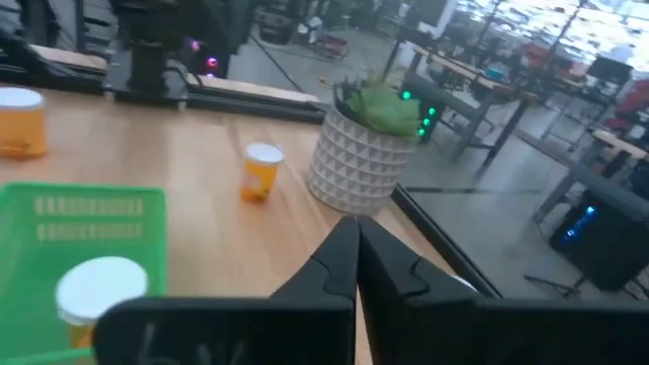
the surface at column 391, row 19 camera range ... 13 ft
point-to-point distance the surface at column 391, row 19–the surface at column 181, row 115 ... 13 ft
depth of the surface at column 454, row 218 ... 8 ft
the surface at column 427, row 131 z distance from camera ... 12 ft
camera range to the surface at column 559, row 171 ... 11 ft
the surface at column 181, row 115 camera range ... 2 ft
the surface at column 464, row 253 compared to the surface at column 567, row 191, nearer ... The surface at column 464, row 253
